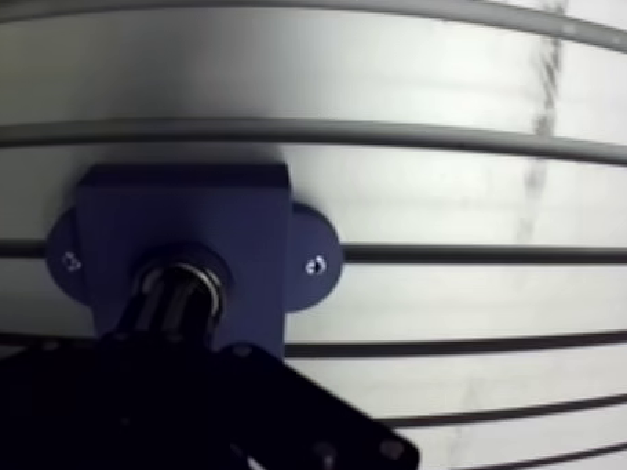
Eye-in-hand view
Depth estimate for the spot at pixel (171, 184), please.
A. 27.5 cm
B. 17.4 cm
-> B.
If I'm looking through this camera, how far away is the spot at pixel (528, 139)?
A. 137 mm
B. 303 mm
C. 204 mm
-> C.
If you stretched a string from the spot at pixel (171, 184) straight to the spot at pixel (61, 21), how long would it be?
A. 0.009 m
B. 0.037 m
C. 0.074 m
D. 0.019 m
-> C.
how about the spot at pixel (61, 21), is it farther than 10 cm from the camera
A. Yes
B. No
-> A.
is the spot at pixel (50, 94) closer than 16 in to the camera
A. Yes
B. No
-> A.
